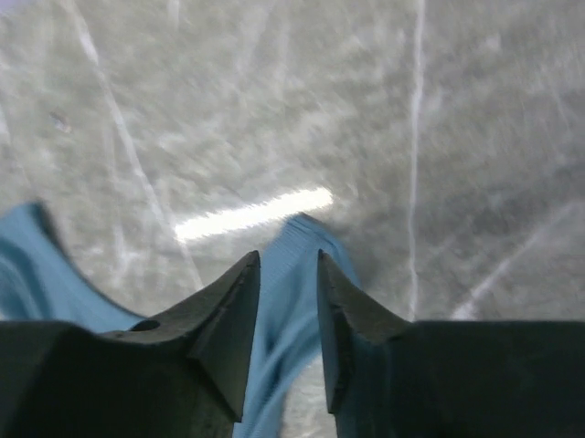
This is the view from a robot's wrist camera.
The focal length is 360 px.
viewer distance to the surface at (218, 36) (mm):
217
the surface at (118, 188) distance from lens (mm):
248
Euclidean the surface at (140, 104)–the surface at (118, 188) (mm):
59
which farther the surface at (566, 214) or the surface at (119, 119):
surface at (119, 119)
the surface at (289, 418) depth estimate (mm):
231
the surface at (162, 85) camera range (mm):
230
